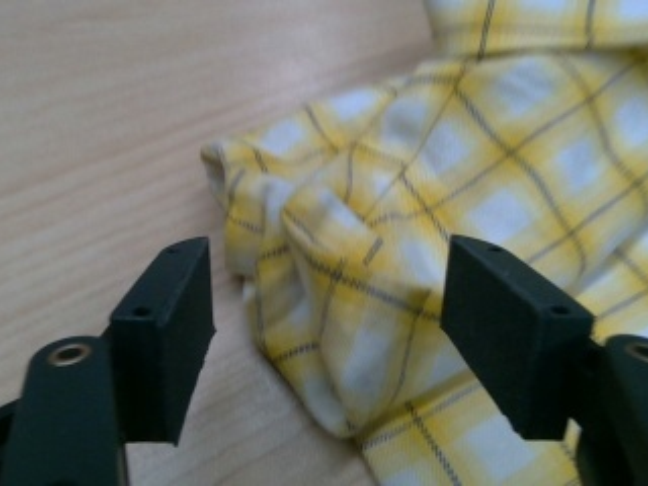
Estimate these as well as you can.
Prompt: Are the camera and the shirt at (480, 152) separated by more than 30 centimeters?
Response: no

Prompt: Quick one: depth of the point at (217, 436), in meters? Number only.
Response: 0.112

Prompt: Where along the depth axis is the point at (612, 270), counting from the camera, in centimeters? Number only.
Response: 15.0

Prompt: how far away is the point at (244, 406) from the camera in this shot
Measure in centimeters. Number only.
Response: 11.7

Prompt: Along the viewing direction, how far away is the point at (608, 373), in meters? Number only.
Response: 0.063

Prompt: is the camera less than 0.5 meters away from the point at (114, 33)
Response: yes

